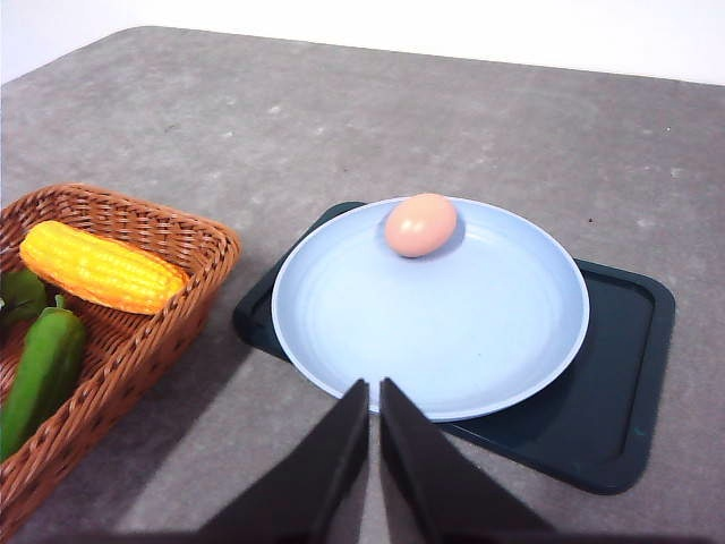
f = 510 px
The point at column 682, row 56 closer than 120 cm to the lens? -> yes
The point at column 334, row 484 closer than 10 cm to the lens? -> yes
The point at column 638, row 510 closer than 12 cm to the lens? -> no
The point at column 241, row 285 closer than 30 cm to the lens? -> no
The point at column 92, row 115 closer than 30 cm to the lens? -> no
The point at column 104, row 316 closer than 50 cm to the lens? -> yes
